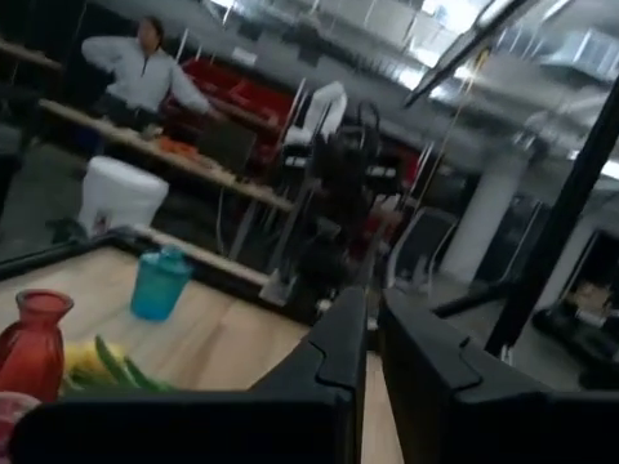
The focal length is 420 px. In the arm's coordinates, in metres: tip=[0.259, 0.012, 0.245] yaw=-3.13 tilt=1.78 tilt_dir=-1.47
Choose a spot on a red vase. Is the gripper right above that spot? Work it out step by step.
Red vase: pixel (27, 340)
Spot straight below the gripper: below the picture
Error right in the picture ≈ -0.188 m
Error up in the picture ≈ 0.192 m
Picture right, in the arm's axes = (cos(yaw), sin(yaw)) = (cos(-3.13), sin(-3.13)) = (-1.000, -0.012)
Picture up, in the arm's axes = (-sin(yaw), cos(yaw)) = (0.012, -1.000)
Move = error right × picture right + error up × picture up = -0.188 × (-1.000, -0.012) + 0.192 × (0.012, -1.000) = (0.190, -0.190) m
Goal = tip + move = (0.259, 0.012) + (0.190, -0.190) = (0.449, -0.178) m
Length of the move = √(0.190² + (-0.190)²) = 0.269 m
Lined up (within 0.02 m)? 0.269 ≥ 0.02, so no
